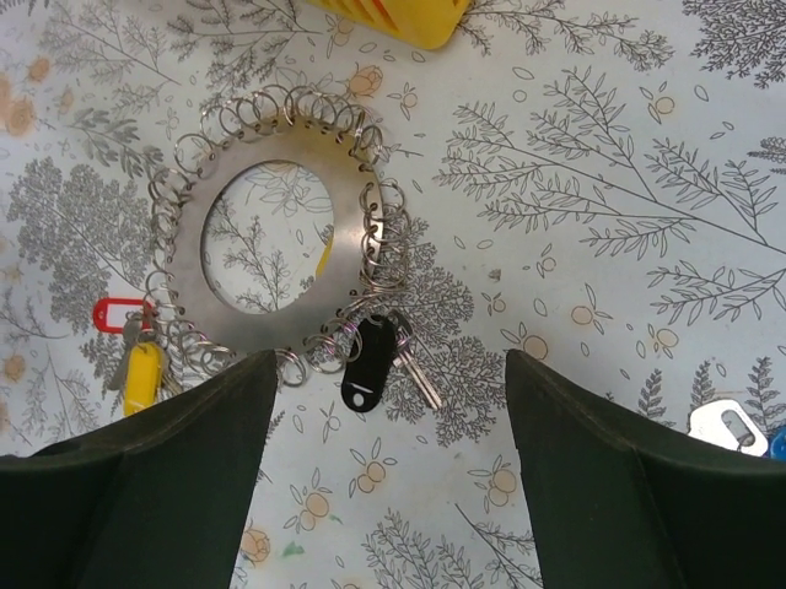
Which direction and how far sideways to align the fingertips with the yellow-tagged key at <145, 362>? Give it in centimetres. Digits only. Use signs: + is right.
-14.5
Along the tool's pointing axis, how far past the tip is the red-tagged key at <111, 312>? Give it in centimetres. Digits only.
10.7
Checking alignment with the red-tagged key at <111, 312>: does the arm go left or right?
left
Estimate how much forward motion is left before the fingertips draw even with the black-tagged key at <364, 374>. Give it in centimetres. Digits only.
4.2
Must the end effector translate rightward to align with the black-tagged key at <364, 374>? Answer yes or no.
no
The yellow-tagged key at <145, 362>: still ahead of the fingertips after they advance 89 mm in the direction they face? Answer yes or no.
no
